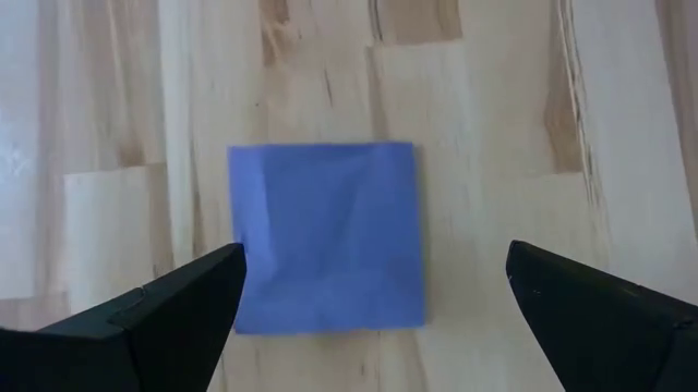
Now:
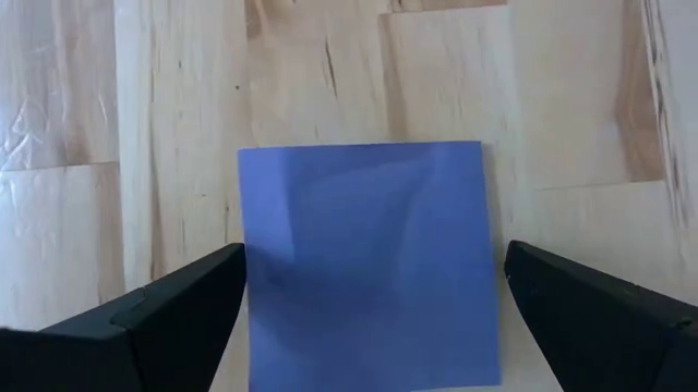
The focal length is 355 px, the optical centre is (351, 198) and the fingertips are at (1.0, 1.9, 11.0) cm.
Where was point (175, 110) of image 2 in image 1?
[209, 122]
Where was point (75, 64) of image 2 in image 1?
[131, 86]
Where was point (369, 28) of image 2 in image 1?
[358, 58]
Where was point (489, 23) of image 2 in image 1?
[448, 54]
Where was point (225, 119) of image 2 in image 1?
[248, 129]
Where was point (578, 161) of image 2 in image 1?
[516, 158]
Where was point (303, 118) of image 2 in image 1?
[309, 127]
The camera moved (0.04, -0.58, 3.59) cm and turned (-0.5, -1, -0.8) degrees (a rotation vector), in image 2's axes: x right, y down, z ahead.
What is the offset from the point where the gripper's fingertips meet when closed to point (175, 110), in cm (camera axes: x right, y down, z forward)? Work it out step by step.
In image 1: (209, 122)
Lens distortion: small
Without the rotation = (209, 122) rotated by (0.5, 1, 0.8) degrees = (217, 117)
Shift in x = 217 - 175 = 42 px
Pixels from centre = 217 - 351 = -134 px
Depth = (focal length * move right - pixels from centre * move ahead) / shift = (355 * 0.04 - (-134) * 3.59) / 42 = (14.2 - (-481.06)) / 42 = 495.26 / 42 = 11.8 cm
Right of the camera = (x - centre x) * depth / focal length = (175 - 351) * 11.8 / 355 = -5.9 cm
Down from the camera = (y - centre y) * depth / focal length = (110 - 198) * 11.8 / 355 = -2.9 cm
From the fingertips = (right, down, depth) - fingertips = (-5.9, -2.9, 11.8) - (1.0, 1.9, 11.0) = (-6.9, -4.8, 0.8) cm
Would the fingertips close on that exact spot? no
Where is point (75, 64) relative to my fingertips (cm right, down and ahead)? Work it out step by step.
In image 1: (131, 86)
Lens distortion: small
Without the rotation = (131, 86) rotated by (0.5, 1, 0.8) degrees = (140, 81)
Shift in x = 140 - 75 = 65 px
Pixels from centre = 140 - 351 = -211 px
Depth = (focal length * move right - pixels from centre * move ahead) / shift = (355 * 0.04 - (-211) * 3.59) / 65 = (14.2 - (-757.49)) / 65 = 771.69 / 65 = 11.9 cm
Right of the camera ≈ -9.4 cm
Down from the camera ≈ -4.6 cm
From the fingertips = (right, down, depth) - fingertips = (-9.4, -4.6, 11.9) - (1.0, 1.9, 11.0) = (-10.4, -6.5, 0.9) cm
Would the fingertips close on that exact spot? no
